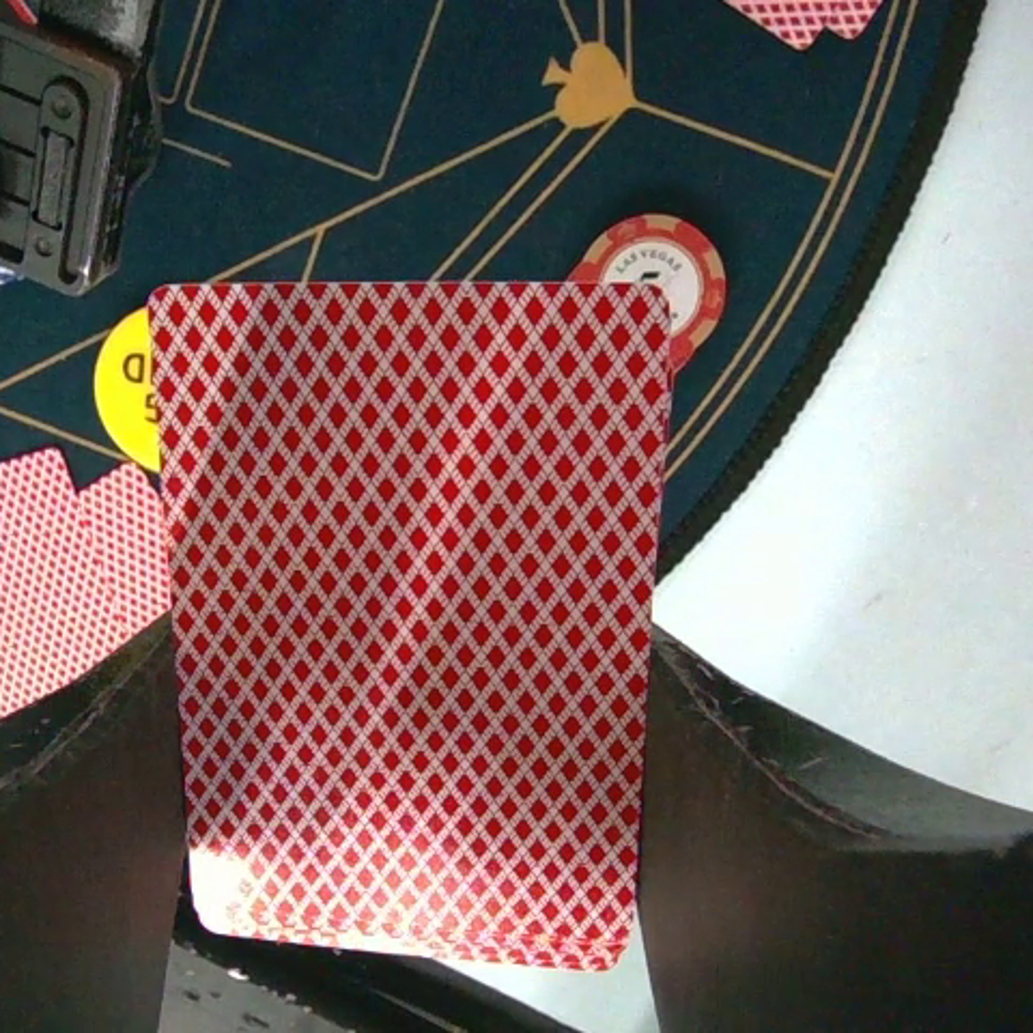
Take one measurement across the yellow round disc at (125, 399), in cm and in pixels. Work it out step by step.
Real span ≈ 4.0 cm
Edge pixels: (118, 323), (132, 458)
Span in the image = √((132 - 118)² + (458 - 323)²) = 136 px
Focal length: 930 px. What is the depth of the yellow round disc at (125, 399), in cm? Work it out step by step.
Depth = focal length × real span / span in the image = 930 × 4.0 / 136 = 27.4 cm
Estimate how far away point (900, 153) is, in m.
0.248
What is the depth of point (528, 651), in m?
0.117
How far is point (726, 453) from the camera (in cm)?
26.6
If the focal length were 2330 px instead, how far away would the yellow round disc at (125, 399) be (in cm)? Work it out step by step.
Depth = focal length × real span / span in the image = 2330 × 4.0 / 136 = 68.5 cm
